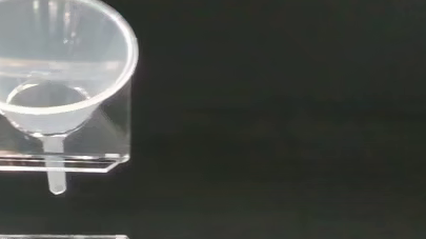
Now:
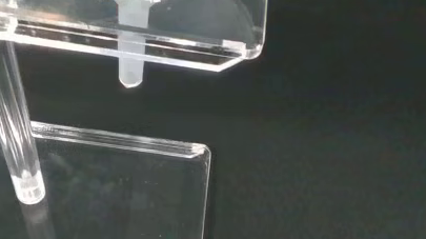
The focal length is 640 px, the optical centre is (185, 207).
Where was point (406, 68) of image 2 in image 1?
[272, 162]
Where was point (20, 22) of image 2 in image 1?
out of view
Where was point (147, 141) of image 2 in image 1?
[82, 238]
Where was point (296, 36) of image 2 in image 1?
[188, 148]
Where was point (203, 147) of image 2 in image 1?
[124, 237]
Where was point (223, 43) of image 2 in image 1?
[105, 155]
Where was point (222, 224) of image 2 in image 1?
out of view
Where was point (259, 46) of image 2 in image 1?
[127, 155]
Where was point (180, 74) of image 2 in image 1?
[103, 185]
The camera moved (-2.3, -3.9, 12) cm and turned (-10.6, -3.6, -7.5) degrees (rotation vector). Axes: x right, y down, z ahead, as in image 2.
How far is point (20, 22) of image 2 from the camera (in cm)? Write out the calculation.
Same point in image 1: out of view, so can't triangulate
Estimated depth ≈ 19.4 cm
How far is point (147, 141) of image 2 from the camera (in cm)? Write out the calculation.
Same point in image 1: (82, 238)
Lens distortion: small
Corrected for the turn = (82, 238) rotated by (10.6, 3.6, 7.5) degrees = (127, 108)
Shift in y = 108 − 141 = -33 px
Pixels from centre = 108 − 207 = -99 px
Depth = (focal length × move down − pixels from centre × move ahead) / shift = (640 × (-3.9) − (-99) × 12) / (-33) = (-2496 − (-1188)) / (-33) = -1308 / (-33) = 39.6 cm
